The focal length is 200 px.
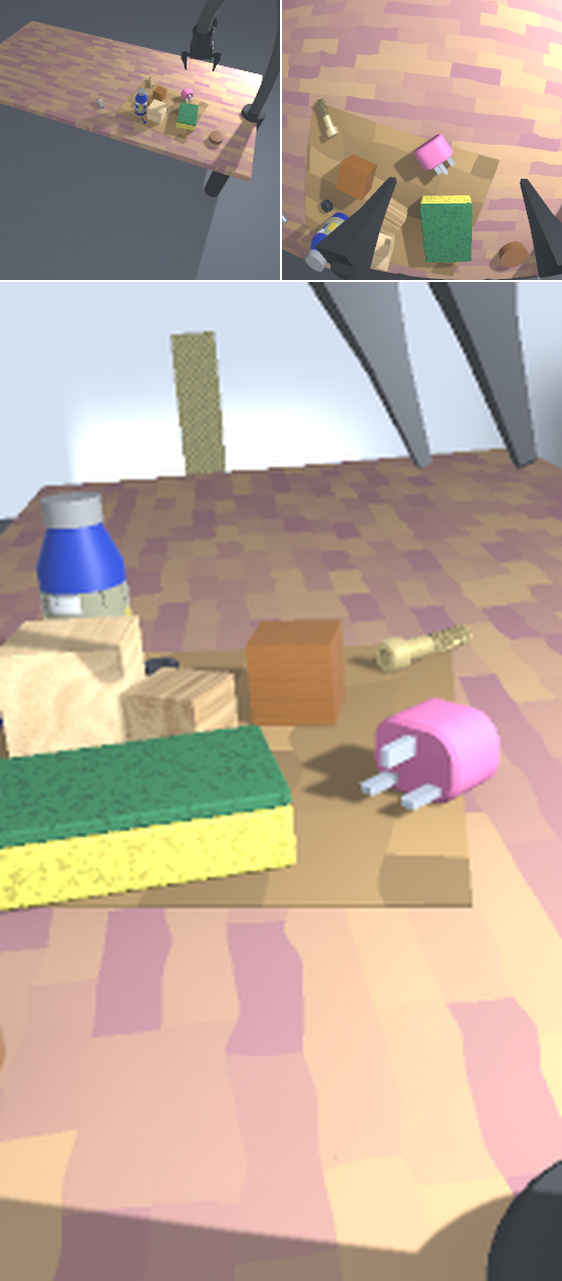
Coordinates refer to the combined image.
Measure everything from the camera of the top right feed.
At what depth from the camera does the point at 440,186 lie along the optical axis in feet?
0.964

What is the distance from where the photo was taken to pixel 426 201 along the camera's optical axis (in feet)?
0.909

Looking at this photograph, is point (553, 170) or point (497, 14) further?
point (553, 170)

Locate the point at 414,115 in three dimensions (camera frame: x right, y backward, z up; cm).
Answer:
(-1.0, -28.1, 3.4)

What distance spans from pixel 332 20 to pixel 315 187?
0.273 m

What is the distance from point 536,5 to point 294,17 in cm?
41.5

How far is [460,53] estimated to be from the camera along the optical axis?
0.847 feet

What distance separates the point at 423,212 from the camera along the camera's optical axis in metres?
0.270

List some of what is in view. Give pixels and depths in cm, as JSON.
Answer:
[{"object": "bolt", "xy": [327, 119], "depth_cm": 28.1}, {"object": "sponge", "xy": [446, 227], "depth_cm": 27.2}, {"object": "block", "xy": [355, 177], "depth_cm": 26.1}, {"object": "cap", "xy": [513, 254], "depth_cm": 28.9}, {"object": "nut", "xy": [327, 203], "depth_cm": 31.3}, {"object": "plug", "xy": [434, 154], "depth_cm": 25.1}]

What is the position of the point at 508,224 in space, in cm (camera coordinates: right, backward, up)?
(13.7, -29.7, -14.5)

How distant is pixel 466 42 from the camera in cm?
25.4

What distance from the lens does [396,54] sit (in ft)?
0.880

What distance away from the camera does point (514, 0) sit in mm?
232

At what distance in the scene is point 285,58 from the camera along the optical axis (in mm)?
290

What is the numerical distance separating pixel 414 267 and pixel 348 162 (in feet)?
0.741

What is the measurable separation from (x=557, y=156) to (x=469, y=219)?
0.169 m
